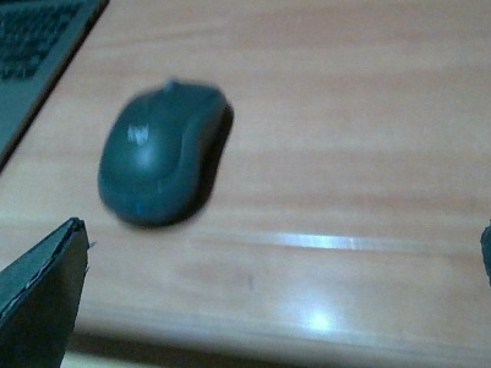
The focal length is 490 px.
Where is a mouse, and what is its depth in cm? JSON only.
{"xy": [161, 152], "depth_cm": 23.7}
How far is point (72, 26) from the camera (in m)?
0.39
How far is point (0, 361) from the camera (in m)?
0.07
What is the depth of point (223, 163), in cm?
26.8
